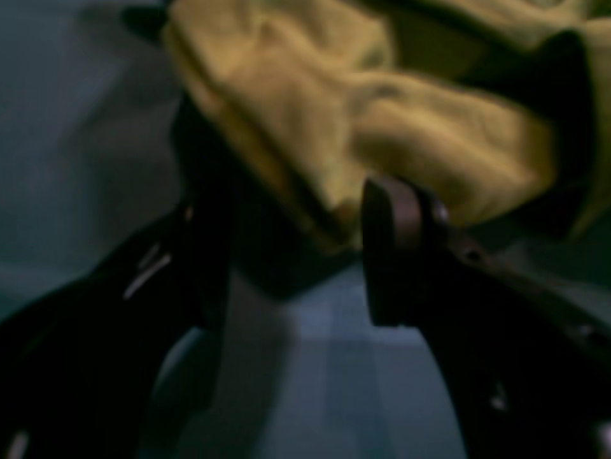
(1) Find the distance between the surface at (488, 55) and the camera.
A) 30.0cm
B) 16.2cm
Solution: B
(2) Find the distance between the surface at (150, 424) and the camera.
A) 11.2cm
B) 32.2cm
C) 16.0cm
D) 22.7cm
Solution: A
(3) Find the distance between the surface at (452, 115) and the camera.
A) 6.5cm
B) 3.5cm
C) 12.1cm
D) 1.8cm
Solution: C
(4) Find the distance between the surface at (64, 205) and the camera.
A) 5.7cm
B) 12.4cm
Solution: B
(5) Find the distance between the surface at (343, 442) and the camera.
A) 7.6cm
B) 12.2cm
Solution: B
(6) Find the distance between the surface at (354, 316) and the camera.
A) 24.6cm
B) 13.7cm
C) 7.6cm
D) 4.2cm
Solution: B
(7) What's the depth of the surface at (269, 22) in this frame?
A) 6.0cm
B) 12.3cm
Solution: B
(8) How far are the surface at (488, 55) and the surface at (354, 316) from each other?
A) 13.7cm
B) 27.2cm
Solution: A
